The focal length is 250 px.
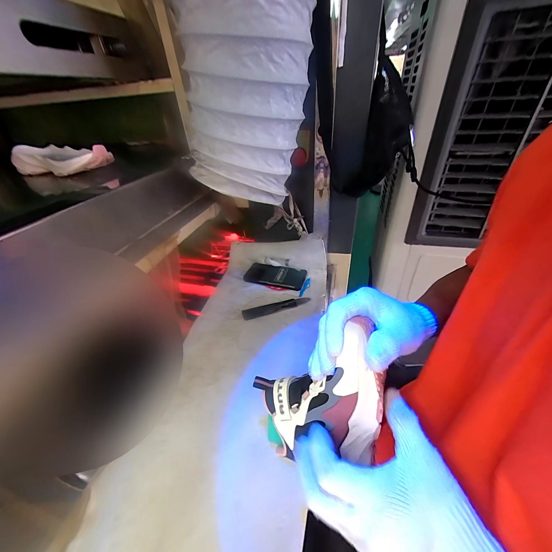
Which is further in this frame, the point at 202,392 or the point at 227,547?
the point at 202,392

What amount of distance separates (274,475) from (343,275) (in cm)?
55.4

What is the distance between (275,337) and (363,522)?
0.34 meters

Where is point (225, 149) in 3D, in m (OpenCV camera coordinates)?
(-0.089, -0.223, 0.436)

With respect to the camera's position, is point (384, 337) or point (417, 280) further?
point (417, 280)

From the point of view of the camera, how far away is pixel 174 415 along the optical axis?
41.3cm

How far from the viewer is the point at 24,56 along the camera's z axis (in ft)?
1.02

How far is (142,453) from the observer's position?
37.2cm

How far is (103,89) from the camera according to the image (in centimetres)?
48.4

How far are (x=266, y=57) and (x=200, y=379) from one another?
0.53 metres

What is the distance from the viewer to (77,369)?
0.40 m

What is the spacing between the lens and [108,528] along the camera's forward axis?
0.31 m

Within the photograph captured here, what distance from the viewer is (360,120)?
545 mm

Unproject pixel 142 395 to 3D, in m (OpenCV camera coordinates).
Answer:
(-0.238, 0.213, 0.442)

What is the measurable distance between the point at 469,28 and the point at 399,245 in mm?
483

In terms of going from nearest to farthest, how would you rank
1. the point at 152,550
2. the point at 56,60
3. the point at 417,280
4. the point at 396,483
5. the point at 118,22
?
the point at 396,483
the point at 152,550
the point at 56,60
the point at 118,22
the point at 417,280

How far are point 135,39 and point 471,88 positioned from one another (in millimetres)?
666

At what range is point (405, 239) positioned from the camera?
2.459 feet

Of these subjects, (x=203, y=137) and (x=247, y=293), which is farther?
(x=247, y=293)

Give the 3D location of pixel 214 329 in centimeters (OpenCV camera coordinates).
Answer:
(-13.8, 12.0, 55.3)

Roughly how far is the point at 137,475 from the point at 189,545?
11.5 cm

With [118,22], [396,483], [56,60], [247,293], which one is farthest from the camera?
[247,293]

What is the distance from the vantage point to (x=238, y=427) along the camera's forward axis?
1.295 feet
